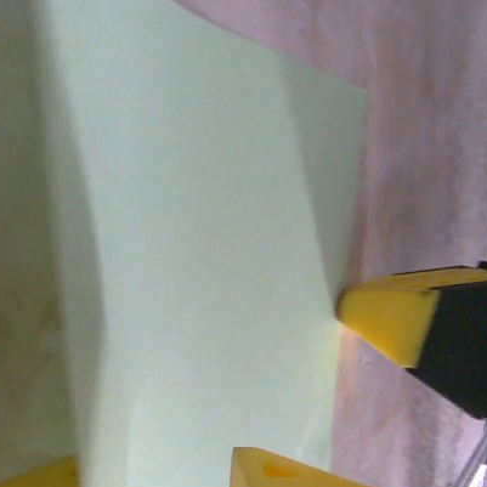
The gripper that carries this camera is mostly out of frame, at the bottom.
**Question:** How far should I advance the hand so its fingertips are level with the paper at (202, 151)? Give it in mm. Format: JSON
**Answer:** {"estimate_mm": 68}

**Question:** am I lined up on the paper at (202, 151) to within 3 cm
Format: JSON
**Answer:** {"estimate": false}

